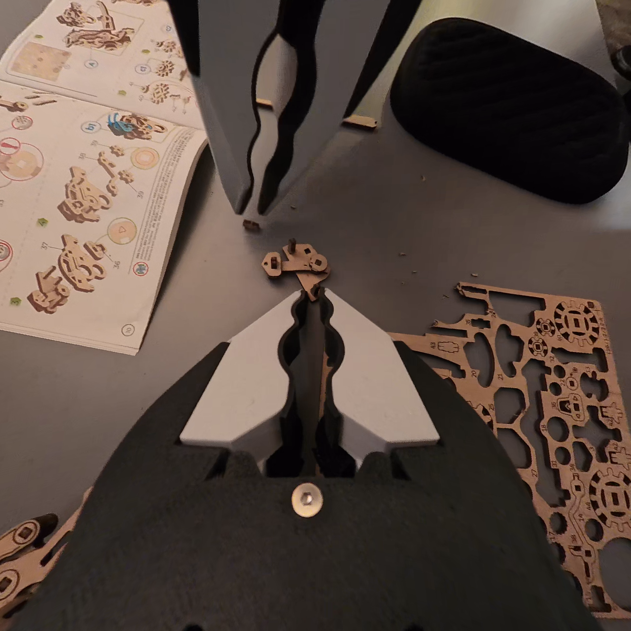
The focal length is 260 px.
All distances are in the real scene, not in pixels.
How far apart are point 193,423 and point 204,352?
79 mm

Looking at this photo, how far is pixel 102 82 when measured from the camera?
6.89 inches

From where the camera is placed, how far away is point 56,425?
12.5 centimetres

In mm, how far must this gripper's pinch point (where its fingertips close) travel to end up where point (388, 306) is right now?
47

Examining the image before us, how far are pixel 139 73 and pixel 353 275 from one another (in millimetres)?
202

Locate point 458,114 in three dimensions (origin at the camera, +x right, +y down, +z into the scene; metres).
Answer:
(0.100, -0.141, 0.185)

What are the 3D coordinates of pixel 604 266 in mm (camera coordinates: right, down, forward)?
(205, -35, 188)

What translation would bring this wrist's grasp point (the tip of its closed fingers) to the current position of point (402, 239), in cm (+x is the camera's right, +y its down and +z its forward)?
(5.8, -3.6, 2.2)

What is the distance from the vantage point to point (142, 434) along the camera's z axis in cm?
6.6

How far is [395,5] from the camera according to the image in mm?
97

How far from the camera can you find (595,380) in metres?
0.164

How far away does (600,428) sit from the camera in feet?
0.513

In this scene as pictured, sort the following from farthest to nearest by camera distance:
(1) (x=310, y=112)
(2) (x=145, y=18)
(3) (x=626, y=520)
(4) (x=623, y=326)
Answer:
(2) (x=145, y=18)
(4) (x=623, y=326)
(3) (x=626, y=520)
(1) (x=310, y=112)

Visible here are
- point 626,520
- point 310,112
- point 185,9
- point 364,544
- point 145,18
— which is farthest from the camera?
point 145,18

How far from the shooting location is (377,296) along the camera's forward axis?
162 mm

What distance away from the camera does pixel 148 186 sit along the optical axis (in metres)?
0.148

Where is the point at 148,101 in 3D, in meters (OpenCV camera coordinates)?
(-0.111, -0.142, 0.176)

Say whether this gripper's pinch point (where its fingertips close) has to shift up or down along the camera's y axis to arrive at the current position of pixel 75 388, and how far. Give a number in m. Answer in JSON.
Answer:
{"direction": "down", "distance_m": 0.050}

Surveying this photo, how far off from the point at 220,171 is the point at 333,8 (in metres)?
0.073

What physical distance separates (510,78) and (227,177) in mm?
232

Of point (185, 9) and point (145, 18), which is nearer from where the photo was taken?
point (185, 9)

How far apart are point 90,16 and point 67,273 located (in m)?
0.203

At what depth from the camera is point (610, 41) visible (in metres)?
1.497

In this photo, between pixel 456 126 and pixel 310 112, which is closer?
pixel 310 112

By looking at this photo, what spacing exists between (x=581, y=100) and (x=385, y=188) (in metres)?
0.173

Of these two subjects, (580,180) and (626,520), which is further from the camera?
(580,180)

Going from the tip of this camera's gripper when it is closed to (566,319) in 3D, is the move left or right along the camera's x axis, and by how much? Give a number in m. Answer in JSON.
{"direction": "right", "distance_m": 0.162}
